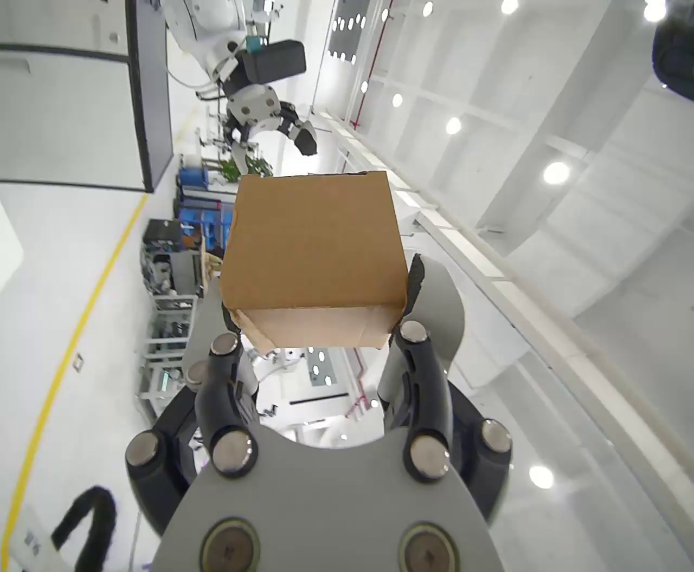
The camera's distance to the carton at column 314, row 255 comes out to 11 cm.
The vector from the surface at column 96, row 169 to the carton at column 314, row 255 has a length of 101 cm.
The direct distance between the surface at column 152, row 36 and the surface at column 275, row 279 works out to 110 cm.
